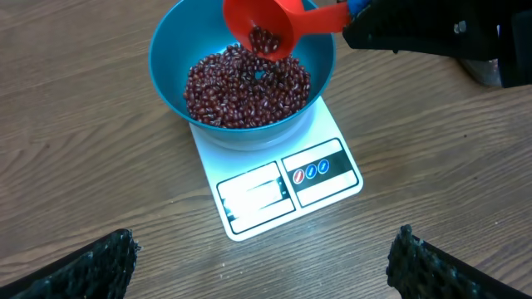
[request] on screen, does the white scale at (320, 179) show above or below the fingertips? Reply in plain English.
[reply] The white scale at (320, 179) appears above the fingertips in the 2D image.
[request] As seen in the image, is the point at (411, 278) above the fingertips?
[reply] No.
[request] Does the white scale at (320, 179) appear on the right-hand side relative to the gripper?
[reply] yes
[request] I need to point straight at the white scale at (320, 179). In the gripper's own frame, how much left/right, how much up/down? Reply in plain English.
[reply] The alignment correction needed for the white scale at (320, 179) in gripper coordinates is 2 in to the right and 3 in down.
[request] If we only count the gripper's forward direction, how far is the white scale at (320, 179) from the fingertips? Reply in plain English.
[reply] The white scale at (320, 179) lies ahead of the gripper tips, along the gripper axis, by 7 in.
